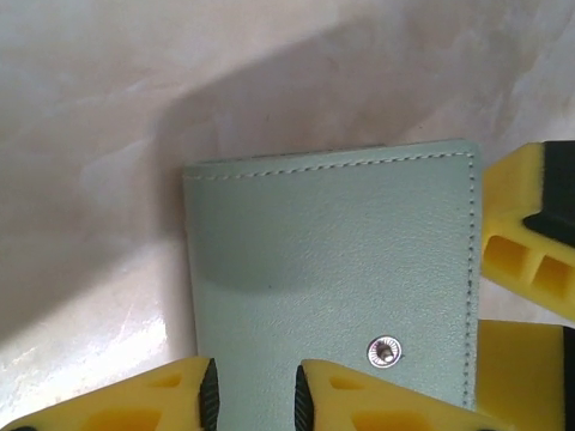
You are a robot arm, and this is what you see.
From the lens, the spot at (355, 346) is about 113 millimetres away.
The Euclidean distance from the spot at (355, 346) to the spot at (84, 376) measures 66 millimetres.
The range from the camera to the spot at (509, 412) is 154 millimetres.
The depth of the spot at (7, 40) is 90 millimetres.
